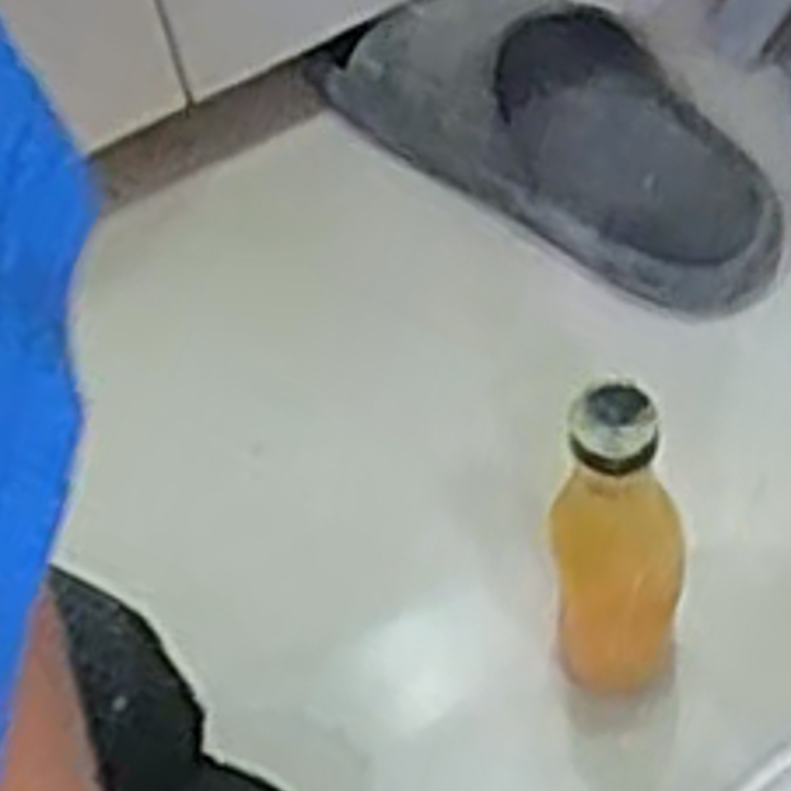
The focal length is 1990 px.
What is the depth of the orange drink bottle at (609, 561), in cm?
77.5
